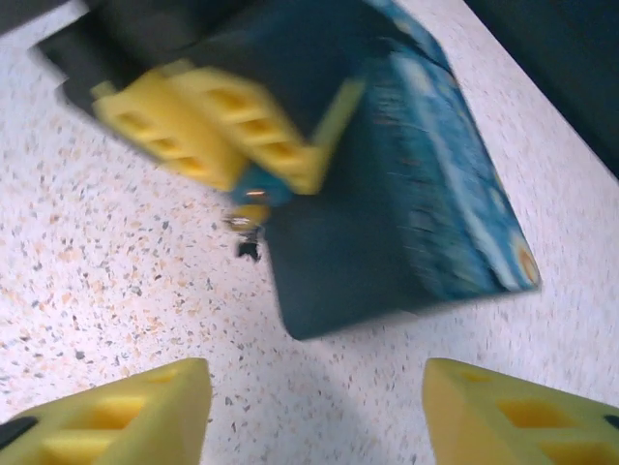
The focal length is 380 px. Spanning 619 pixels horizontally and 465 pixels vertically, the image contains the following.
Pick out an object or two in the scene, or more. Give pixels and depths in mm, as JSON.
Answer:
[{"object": "padlock", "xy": [266, 186], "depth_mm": 128}]

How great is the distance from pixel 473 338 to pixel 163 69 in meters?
0.252

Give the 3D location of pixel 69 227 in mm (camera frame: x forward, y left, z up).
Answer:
(187, 120, 5)

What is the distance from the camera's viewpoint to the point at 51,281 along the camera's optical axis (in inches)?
6.88

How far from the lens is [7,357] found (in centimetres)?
15.8

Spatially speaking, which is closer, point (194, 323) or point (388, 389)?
point (194, 323)

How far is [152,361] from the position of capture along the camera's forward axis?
0.586 feet

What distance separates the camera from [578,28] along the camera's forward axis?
0.415 metres

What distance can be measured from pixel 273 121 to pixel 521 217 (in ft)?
1.014

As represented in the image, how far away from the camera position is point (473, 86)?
0.386 meters

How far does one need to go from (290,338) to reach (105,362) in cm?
9.1

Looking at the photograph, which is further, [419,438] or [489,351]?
[489,351]

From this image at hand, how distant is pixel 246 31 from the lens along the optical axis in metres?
0.074

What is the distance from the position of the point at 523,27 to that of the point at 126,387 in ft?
1.810

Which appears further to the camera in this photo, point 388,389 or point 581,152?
point 581,152

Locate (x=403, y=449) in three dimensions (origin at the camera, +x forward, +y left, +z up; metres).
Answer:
(0.211, -0.052, -0.119)

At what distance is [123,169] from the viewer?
0.209 metres

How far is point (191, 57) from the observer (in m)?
0.080
